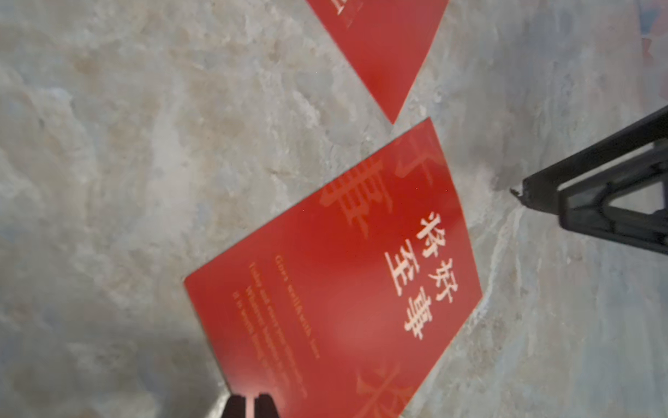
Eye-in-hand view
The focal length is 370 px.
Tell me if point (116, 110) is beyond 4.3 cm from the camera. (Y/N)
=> Y
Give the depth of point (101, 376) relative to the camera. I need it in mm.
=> Approx. 79 mm
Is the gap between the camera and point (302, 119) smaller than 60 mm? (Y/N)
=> N
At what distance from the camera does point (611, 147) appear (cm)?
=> Approx. 21.5 cm
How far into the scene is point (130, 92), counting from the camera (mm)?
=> Approx. 87 mm
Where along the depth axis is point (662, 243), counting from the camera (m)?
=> Approx. 0.169 m
